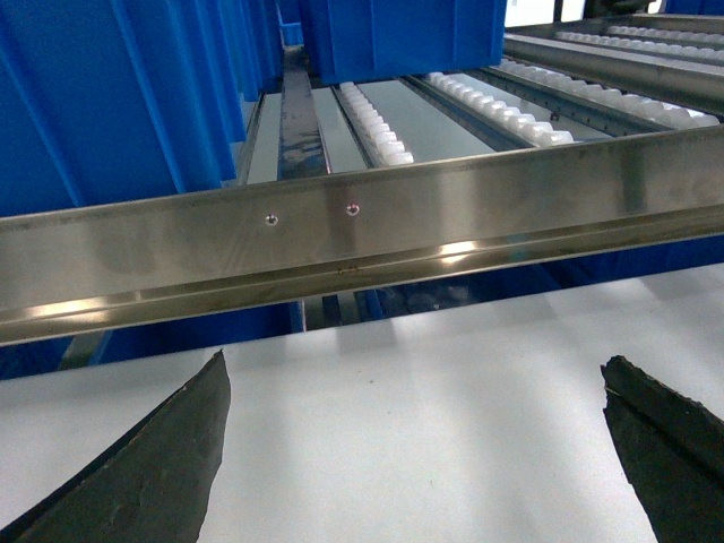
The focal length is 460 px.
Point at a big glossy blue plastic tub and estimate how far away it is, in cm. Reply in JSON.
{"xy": [360, 40], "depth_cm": 71.9}
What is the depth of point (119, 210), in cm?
28.7
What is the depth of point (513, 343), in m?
0.410
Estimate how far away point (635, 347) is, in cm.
40.0
